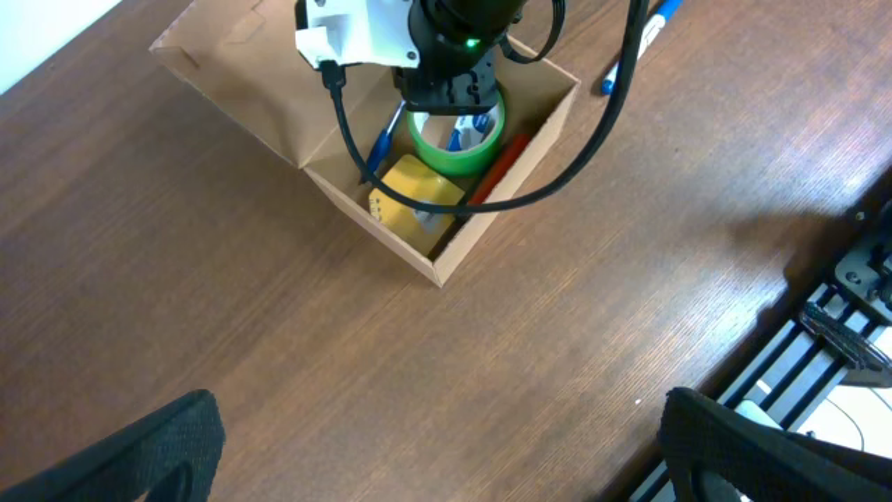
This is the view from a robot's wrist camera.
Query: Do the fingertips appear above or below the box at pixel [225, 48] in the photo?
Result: In the photo, the fingertips are below the box at pixel [225, 48].
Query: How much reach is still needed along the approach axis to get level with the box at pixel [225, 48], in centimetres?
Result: Estimated 33.7 centimetres.
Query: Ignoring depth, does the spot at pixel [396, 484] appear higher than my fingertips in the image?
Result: No.
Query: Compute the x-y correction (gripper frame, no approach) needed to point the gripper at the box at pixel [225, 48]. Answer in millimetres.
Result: Move 184 millimetres to the left and 60 millimetres up.
